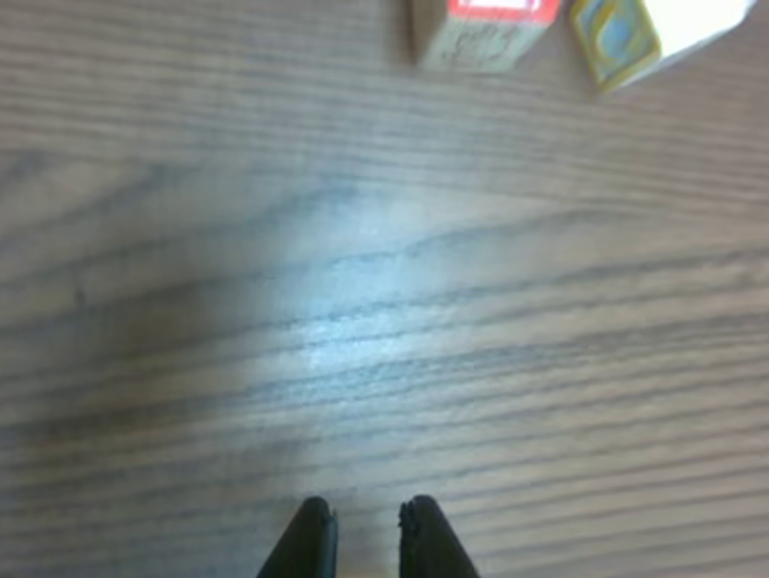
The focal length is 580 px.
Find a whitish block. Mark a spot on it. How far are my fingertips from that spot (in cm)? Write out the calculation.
Where the fingertips would meet: pixel (356, 529), depth ≈ 9.5 cm
Whitish block: pixel (476, 34), depth ≈ 15.6 cm
Ahead = object depth − fingertip depth = 15.6 − 9.5 = 6.1 cm
Right of the fingertips ≈ 3.2 cm
Down from the fingertips ≈ -11.2 cm
Straight-line distance = √(ahead² + right² + down²) = √(6.1² + 3.2² + (-11.2)²) = 13.1 cm
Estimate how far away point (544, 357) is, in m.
0.183
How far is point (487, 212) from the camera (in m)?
0.180
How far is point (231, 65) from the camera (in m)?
0.165
